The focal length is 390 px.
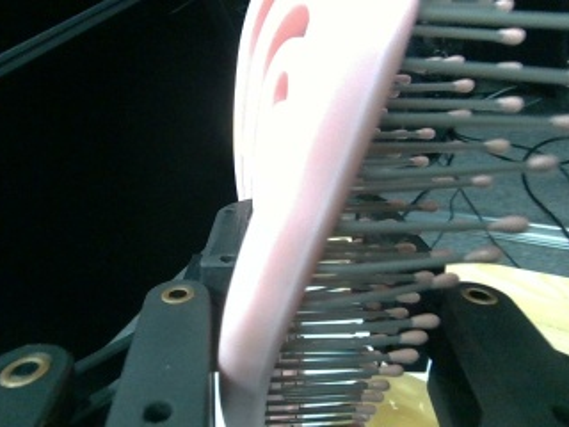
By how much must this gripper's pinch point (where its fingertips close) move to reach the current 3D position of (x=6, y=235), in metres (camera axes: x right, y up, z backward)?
(-0.627, -0.043, -0.718)

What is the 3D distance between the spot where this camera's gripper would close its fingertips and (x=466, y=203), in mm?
1317

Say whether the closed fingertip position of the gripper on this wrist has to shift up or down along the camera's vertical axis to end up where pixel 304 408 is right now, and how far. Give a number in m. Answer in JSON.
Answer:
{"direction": "down", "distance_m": 0.037}

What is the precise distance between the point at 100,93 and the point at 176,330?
102.7 centimetres

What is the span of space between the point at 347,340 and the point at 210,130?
117.1 cm

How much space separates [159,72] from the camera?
1033mm

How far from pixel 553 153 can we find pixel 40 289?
1.602 m

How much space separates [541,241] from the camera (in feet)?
3.620

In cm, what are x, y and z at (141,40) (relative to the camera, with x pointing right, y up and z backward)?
(-37.4, 45.3, -98.7)

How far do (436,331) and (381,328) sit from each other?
0.035ft

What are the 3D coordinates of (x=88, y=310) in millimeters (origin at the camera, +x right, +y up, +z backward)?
(-515, -254, -985)

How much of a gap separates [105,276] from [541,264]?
3.798 feet

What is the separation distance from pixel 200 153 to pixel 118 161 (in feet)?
0.843

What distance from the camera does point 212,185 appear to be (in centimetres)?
122.4

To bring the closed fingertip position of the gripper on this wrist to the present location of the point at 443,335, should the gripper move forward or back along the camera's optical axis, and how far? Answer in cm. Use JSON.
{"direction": "back", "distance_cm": 4.1}

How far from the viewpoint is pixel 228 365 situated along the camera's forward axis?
0.060 metres

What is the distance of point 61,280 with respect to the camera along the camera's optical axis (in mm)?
926

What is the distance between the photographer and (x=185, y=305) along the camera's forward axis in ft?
0.228

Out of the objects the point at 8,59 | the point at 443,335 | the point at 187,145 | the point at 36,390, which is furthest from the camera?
the point at 187,145

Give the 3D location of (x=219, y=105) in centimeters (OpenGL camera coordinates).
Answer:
(-20.3, 33.5, -119.4)

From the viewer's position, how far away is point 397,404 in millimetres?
258

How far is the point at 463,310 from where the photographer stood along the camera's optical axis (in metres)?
0.072

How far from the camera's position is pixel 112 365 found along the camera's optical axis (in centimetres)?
6.4

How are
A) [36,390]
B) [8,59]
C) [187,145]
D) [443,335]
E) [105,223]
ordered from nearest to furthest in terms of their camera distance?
[36,390] < [443,335] < [8,59] < [105,223] < [187,145]

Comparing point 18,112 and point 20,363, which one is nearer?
point 20,363

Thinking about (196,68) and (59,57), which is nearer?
(59,57)
